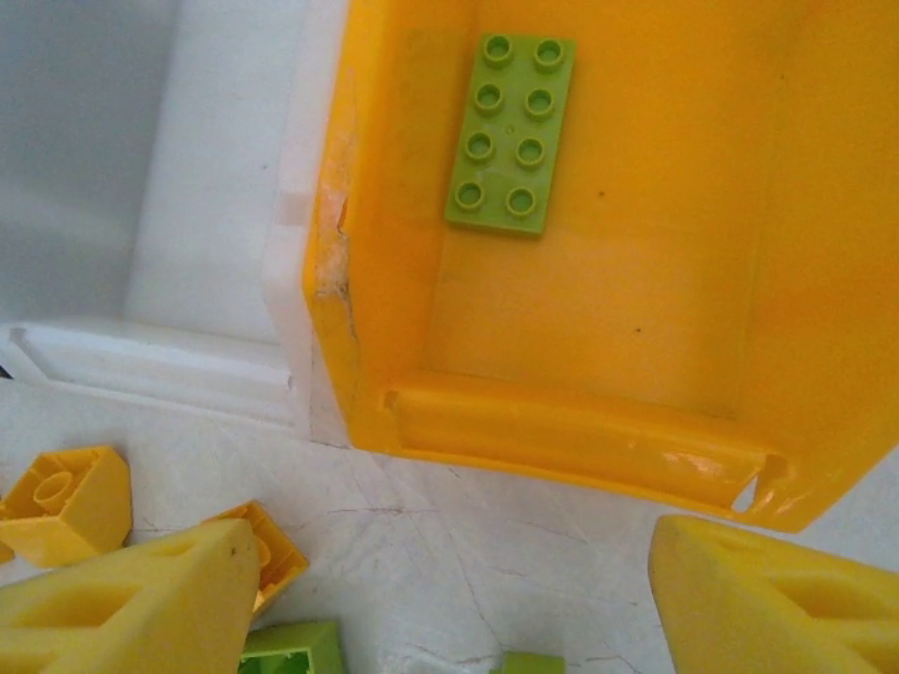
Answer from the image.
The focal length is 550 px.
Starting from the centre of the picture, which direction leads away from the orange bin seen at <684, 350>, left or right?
left

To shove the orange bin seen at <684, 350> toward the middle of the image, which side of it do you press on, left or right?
right

